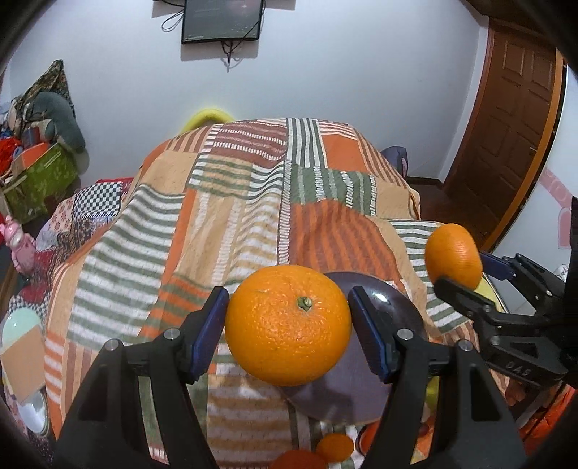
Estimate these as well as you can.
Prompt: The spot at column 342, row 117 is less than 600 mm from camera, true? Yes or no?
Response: no

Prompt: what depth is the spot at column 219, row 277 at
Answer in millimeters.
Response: 284

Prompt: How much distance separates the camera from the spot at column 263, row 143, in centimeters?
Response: 50.5

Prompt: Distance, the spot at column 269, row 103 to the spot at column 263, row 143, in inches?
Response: 31.9

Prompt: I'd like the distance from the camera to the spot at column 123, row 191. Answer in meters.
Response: 0.581

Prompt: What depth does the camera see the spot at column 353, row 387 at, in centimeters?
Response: 18.5

